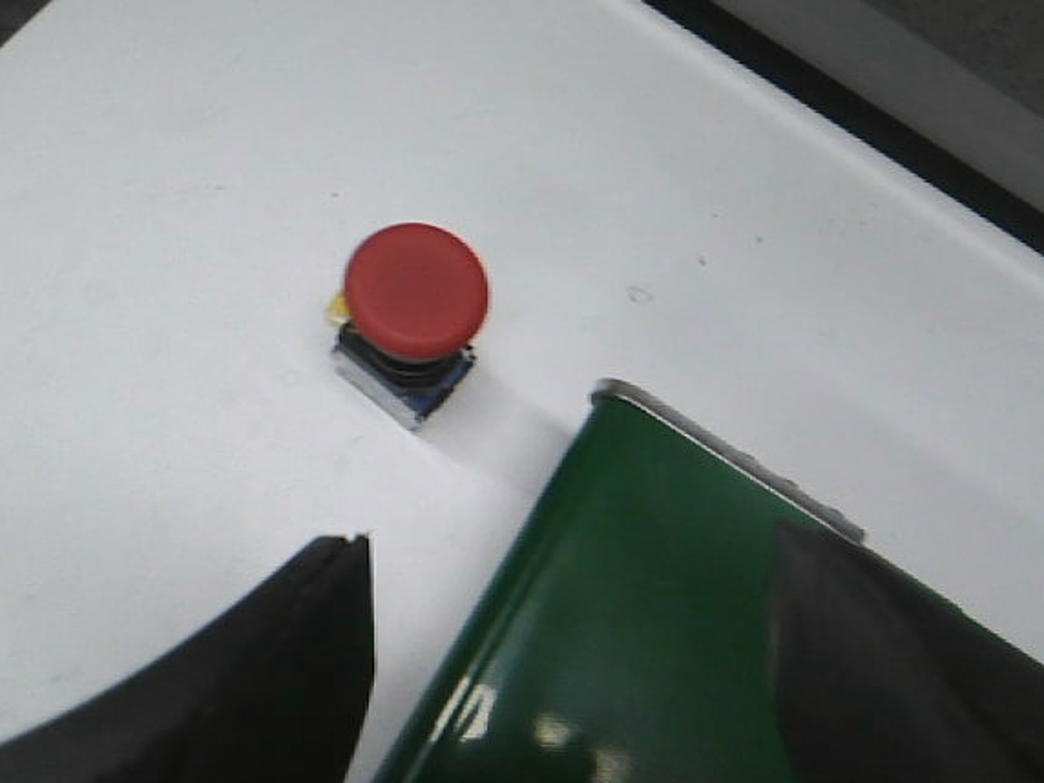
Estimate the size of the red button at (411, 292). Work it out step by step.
Actual size: about 3.7 cm
Edges: (345, 292), (488, 292)
Size in the image = 488 - 345 = 143 px
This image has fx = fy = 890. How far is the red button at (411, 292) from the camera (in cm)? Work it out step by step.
Distance = focal length * actual size / size in the image = 890 * 3.7 / 143 = 23.0 cm
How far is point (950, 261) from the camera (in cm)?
36.3
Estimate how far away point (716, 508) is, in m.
0.239
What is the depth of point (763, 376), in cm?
33.1
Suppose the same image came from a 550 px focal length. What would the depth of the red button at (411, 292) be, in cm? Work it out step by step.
Distance = focal length * actual size / size in the image = 550 * 3.7 / 143 = 14.2 cm
